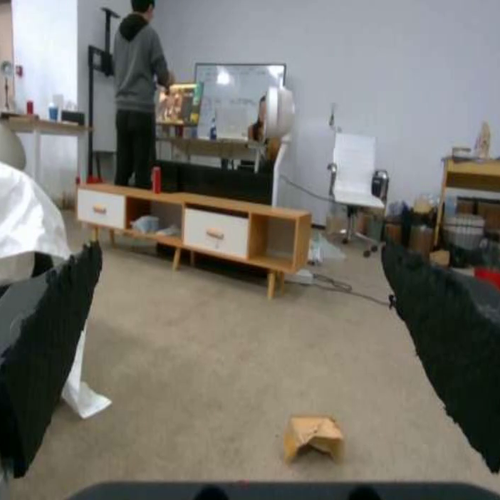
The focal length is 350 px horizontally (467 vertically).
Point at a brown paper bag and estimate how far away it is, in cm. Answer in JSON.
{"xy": [315, 436], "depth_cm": 88.7}
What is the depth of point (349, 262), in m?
3.04
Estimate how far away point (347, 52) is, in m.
4.28
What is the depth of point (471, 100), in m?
3.77
